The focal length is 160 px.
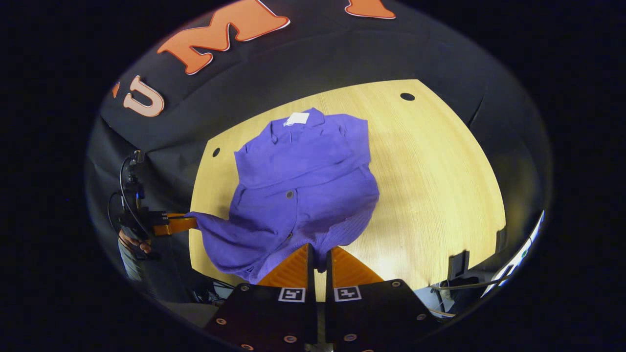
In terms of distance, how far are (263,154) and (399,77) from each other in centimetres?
63.9

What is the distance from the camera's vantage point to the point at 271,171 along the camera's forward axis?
413mm

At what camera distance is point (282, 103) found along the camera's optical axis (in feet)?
1.91

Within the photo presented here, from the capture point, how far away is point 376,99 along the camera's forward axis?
1.458 feet

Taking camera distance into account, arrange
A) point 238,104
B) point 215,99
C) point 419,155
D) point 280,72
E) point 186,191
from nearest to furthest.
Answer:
point 419,155
point 280,72
point 215,99
point 238,104
point 186,191

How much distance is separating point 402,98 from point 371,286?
0.59 metres

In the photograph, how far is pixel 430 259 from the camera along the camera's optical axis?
217 millimetres

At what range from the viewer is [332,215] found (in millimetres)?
326

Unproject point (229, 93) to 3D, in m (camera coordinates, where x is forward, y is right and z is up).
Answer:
(0.428, -0.311, 0.365)

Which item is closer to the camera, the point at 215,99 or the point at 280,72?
the point at 280,72

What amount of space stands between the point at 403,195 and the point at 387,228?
8.9cm

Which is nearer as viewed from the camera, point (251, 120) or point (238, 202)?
point (238, 202)

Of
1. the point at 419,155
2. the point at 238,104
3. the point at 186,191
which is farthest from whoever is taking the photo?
the point at 186,191

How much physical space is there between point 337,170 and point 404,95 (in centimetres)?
42.0

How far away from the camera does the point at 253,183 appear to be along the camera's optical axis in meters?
0.41

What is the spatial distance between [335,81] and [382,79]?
0.646 ft

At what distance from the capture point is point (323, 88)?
519mm

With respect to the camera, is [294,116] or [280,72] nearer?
[280,72]

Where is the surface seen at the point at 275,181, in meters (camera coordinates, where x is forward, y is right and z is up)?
(0.394, -0.098, -0.003)

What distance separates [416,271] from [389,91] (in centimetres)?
63.4

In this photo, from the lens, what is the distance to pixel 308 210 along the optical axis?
1.139ft

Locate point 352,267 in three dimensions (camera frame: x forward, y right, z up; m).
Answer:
(0.093, 0.028, -0.070)

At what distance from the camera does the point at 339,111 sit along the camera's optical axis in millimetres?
473
